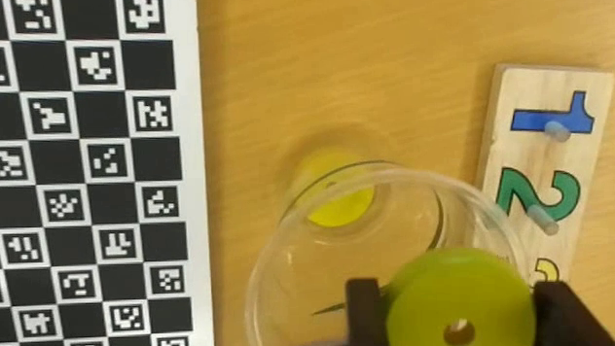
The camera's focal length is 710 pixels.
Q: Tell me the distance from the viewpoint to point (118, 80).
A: approximately 288 millimeters
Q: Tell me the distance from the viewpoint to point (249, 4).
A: approximately 302 millimeters
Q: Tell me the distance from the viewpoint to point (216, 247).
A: approximately 337 millimeters
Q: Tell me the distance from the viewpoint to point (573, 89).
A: approximately 318 millimeters
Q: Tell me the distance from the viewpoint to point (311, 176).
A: approximately 316 millimeters
